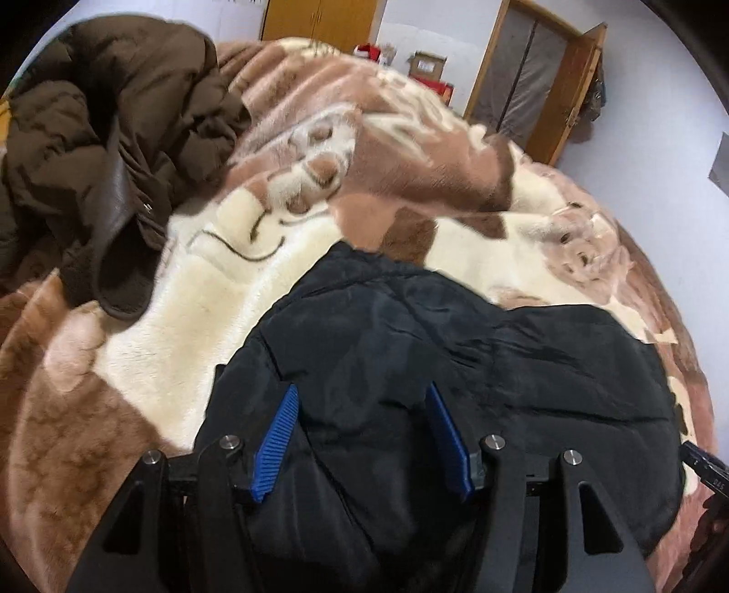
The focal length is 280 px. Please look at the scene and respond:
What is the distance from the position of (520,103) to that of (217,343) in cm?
321.0

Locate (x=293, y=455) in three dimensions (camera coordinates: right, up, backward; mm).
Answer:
(-27, -59, -103)

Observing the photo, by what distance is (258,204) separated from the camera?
0.971 ft

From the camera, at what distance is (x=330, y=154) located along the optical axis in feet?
1.106

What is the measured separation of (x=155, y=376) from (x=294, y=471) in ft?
0.538

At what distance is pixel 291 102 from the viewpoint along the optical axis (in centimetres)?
37.3

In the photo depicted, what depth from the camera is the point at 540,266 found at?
40.9 cm

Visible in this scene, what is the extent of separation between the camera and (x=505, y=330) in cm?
16.4

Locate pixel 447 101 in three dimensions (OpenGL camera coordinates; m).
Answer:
(0.740, 1.790, -1.787)

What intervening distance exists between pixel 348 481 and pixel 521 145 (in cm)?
331.2

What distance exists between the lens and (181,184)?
10.39 inches

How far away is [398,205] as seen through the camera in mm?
402

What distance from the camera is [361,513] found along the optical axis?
0.090 metres

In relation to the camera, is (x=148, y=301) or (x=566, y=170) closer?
(x=148, y=301)

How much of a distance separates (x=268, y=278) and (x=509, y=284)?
0.985 ft

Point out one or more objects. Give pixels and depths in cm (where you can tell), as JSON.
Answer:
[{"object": "wooden door", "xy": [566, 99]}, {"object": "brown puffer coat", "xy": [105, 132]}, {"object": "black puffer jacket", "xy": [455, 360], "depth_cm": 14.4}]

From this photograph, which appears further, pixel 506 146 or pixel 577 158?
pixel 577 158

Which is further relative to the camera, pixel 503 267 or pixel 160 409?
pixel 503 267
